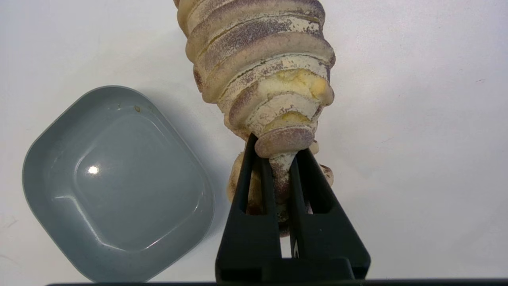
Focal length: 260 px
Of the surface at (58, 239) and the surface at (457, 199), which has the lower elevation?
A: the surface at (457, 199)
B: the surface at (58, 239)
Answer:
A
